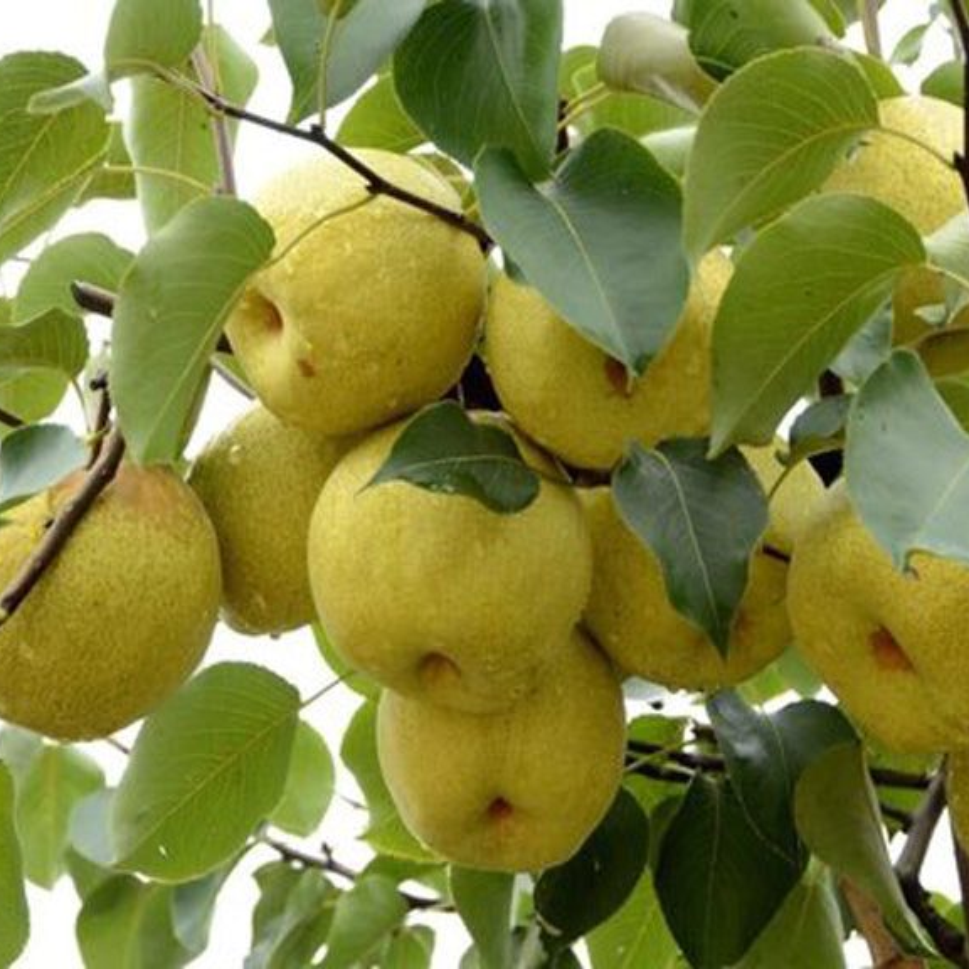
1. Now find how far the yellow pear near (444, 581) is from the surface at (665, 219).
about 11.8cm
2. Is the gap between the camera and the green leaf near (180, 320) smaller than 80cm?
nope
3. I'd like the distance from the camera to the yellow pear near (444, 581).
about 101.3cm
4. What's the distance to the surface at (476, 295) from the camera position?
about 104.7cm
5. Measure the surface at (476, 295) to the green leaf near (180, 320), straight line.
about 8.9cm
